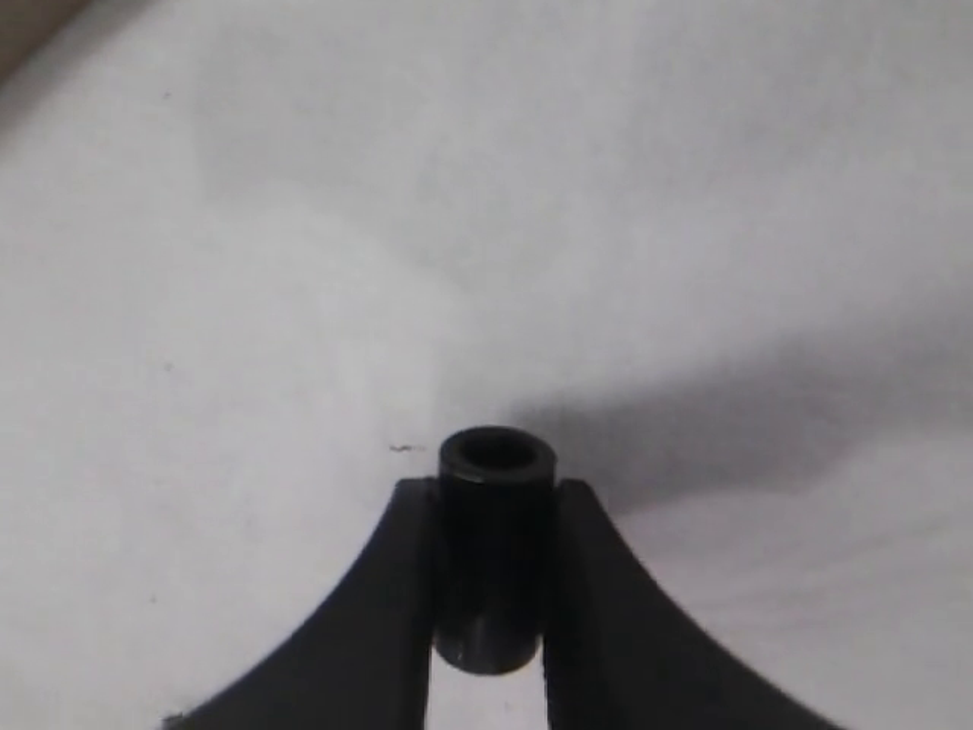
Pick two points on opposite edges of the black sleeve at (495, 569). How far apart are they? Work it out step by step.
True span ~ 3.7 cm
Edge pixels: (494, 674), (497, 426)
Span in the image = sqrt((497 - 494)**2 + (674 - 426)**2) = 248 px
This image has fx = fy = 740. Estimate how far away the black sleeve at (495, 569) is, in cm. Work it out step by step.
Distance = focal length * true span / span in the image = 740 * 3.7 / 248 = 11.0 cm
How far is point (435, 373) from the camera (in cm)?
13.2
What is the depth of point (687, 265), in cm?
11.4
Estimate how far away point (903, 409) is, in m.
0.112
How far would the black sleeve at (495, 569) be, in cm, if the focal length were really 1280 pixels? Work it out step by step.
Distance = focal length * true span / span in the image = 1280 * 3.7 / 248 = 19.1 cm
